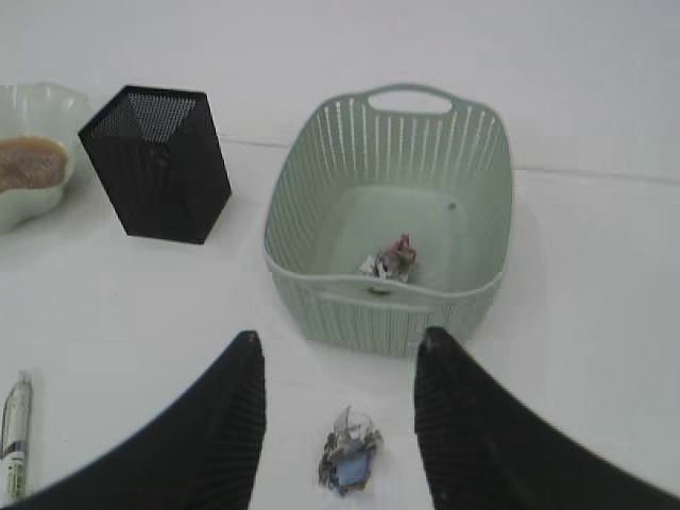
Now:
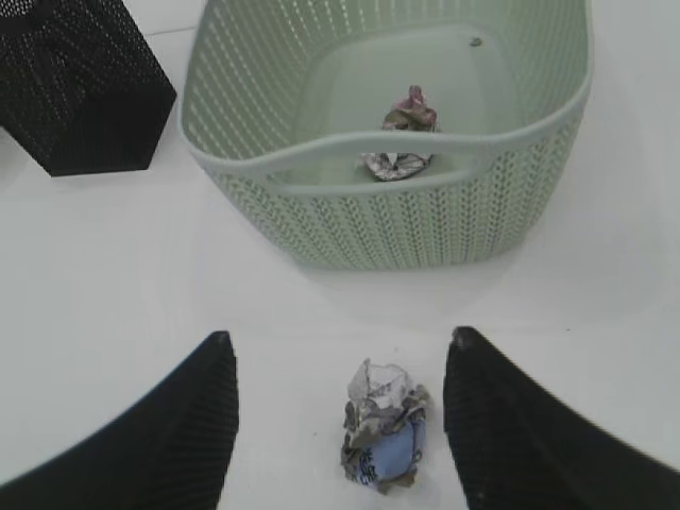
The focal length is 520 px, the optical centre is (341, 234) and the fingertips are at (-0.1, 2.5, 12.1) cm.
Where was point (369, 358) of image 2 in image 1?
[350, 405]
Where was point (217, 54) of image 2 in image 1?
[284, 194]
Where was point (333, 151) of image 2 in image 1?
[354, 282]
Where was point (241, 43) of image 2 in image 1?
[297, 185]
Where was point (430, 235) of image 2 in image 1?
[400, 339]
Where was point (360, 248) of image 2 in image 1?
[354, 336]
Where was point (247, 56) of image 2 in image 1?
[298, 194]
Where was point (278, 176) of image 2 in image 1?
[319, 287]
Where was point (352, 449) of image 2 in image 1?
[328, 462]
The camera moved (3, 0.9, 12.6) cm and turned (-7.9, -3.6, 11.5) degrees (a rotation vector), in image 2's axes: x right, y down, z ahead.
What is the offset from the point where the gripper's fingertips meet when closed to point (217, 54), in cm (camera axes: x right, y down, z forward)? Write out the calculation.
In image 1: (284, 194)
Lens distortion: small
Corrected for the turn = (284, 194) rotated by (7.9, 3.6, -11.5) degrees = (302, 131)
Parallax in x = 302 - 217 = 85 px
Pixels from centre = 302 - 341 = -39 px
Depth = (focal length × move right - pixels from centre × move ahead) / parallax = (520 × 3 - (-39) × 12.6) / 85 = (1560 - (-491.4)) / 85 = 2051.4 / 85 = 24.1 cm
Right of the camera = (x - centre x) × depth / focal length = (217 - 341) × 24.1 / 520 = -5.7 cm
Down from the camera = (y - centre y) × depth / focal length = (54 - 234) × 24.1 / 520 = -8.3 cm
From the fingertips = (right, down, depth) - fingertips = (-5.7, -8.3, 24.1) - (-0.1, 2.5, 12.1) = (-5.6, -10.8, 12.0) cm
If I closed now, would that point be between the fingertips? no
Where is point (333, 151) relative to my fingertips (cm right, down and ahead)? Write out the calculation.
In image 1: (354, 282)
Lens distortion: small
Corrected for the turn = (354, 282) rotated by (7.9, 3.6, -11.5) degrees = (389, 204)
Parallax in x = 389 - 333 = 56 px
Pixels from centre = 389 - 341 = 48 px
Depth = (focal length × move right - pixels from centre × move ahead) / parallax = (520 × 3 - 48 × 12.6) / 56 = (1560 - 604.8) / 56 = 955.2 / 56 = 17.1 cm
Right of the camera = (x - centre x) × depth / focal length = (333 - 341) × 17.1 / 520 = -0.3 cm
Down from the camera = (y - centre y) × depth / focal length = (151 - 234) × 17.1 / 520 = -2.7 cm
From the fingertips = (right, down, depth) - fingertips = (-0.3, -2.7, 17.1) - (-0.1, 2.5, 12.1) = (-0.2, -5.2, 5.0) cm
If I closed now, would that point be between the fingertips? no
